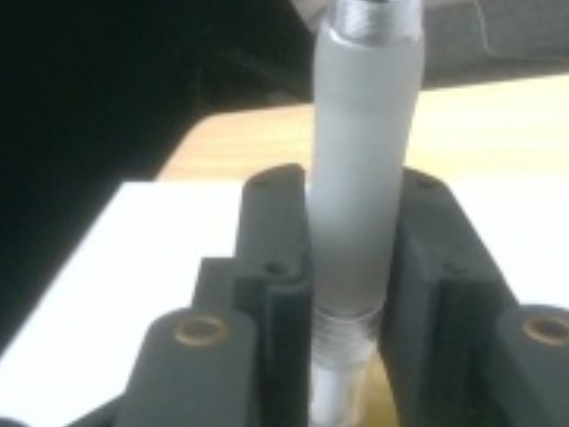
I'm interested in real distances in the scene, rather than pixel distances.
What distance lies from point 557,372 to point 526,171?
0.321m

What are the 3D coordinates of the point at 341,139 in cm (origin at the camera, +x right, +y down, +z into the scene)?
(0.7, -0.9, 7.9)

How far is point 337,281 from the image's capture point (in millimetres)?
90

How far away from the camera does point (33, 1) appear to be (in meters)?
1.245

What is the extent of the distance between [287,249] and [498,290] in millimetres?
24

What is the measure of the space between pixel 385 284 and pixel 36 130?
4.160ft

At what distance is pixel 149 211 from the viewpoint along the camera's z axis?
51.9 centimetres

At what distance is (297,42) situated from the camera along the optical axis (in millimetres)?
1377

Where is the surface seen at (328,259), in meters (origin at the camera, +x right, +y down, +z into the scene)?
(0.006, 0.006, 0.089)

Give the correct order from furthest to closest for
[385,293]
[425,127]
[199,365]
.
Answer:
[425,127] → [385,293] → [199,365]

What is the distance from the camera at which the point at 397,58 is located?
7.3 cm

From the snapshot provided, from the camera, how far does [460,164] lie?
1.301 ft

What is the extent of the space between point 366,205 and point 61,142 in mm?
1292

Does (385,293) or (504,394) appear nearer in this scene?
(504,394)

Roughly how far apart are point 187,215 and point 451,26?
57.31 inches

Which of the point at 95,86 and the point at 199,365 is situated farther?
the point at 95,86

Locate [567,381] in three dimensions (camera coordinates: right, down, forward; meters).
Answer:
(0.026, 0.015, 0.063)

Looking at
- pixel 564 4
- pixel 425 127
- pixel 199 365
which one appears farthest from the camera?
pixel 564 4

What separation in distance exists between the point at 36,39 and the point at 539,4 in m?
1.134

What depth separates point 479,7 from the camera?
168.2cm

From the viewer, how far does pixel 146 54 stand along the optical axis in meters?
1.412

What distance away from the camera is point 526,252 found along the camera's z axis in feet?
1.016

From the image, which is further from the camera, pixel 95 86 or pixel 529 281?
pixel 95 86
